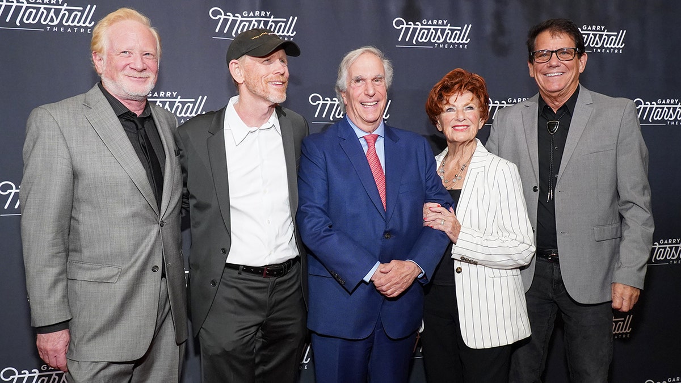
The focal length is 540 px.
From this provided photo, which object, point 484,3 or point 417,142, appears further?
point 484,3

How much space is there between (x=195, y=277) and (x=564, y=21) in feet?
7.49

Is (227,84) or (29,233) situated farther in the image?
(227,84)

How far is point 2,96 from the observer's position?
2.96 meters

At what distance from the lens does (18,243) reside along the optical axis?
3.04m

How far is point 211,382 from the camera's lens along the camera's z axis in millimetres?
2492

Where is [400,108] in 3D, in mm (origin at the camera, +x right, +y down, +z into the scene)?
(402, -551, 3604)

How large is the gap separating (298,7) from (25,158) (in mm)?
1852

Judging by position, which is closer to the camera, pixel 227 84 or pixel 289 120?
pixel 289 120

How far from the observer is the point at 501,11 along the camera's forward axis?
12.3 feet

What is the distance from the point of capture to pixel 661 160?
4.03 meters

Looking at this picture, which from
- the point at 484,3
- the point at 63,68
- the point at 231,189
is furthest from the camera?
the point at 484,3

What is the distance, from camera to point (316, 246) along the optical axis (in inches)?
92.9

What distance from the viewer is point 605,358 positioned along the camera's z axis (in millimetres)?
2768

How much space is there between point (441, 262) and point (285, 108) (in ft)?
3.77

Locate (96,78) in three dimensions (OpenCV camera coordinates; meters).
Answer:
(-1.40, -0.65, 3.10)

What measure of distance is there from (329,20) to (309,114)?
1.98 feet

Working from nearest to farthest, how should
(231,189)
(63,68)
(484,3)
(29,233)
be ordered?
1. (29,233)
2. (231,189)
3. (63,68)
4. (484,3)

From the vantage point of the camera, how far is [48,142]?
2096 millimetres

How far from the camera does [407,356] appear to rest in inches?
100

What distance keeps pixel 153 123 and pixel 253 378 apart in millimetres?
1279

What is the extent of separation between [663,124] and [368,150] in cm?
273

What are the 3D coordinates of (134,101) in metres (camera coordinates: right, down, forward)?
(-0.89, -0.39, 2.35)
